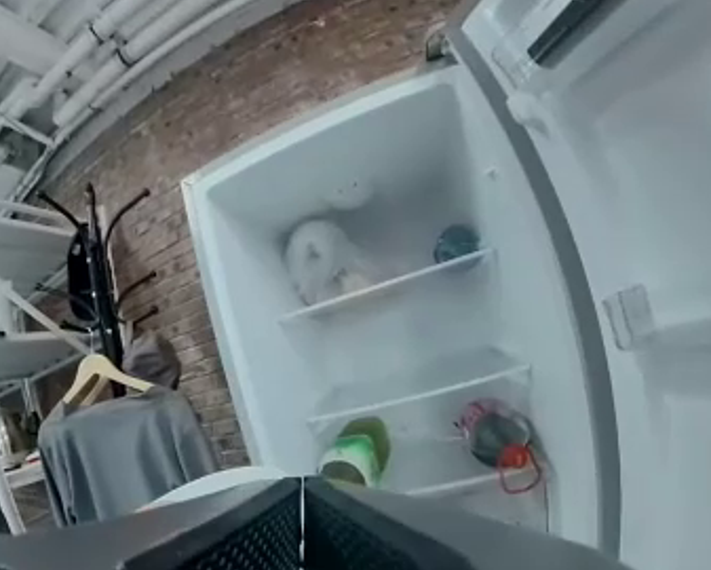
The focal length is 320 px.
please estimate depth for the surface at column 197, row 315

approximately 1067 mm

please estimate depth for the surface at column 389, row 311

approximately 806 mm

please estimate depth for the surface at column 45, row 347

approximately 866 mm

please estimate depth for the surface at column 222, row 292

approximately 448 mm

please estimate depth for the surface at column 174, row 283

approximately 1106 mm

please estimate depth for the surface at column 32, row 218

approximately 830 mm

